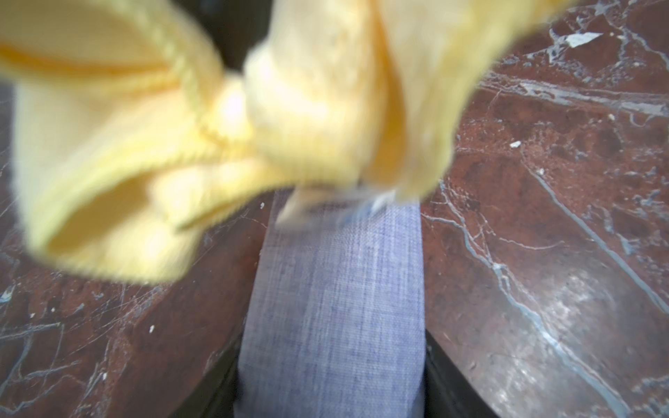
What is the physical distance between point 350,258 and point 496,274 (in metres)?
0.07

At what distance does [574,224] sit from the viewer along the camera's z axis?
0.338 ft

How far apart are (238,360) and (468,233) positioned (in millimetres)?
108

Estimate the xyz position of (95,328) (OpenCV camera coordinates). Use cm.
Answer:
(-13.7, 6.5, 13.5)

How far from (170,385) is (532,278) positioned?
17.3 centimetres

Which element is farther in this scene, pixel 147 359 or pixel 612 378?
pixel 147 359

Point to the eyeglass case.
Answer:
(333, 296)

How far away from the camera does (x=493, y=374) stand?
90mm

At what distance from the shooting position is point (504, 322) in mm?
96

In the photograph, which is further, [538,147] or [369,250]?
[538,147]

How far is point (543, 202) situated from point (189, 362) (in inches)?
7.30

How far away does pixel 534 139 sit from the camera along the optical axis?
0.12 m

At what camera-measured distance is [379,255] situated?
0.260 feet

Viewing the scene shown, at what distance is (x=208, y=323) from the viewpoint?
12.1 cm

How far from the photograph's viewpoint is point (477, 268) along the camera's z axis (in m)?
0.10

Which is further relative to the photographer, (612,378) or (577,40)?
(577,40)

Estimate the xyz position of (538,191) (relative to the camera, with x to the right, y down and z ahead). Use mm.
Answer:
(97, -8, 111)

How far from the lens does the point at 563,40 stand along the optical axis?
0.14 meters
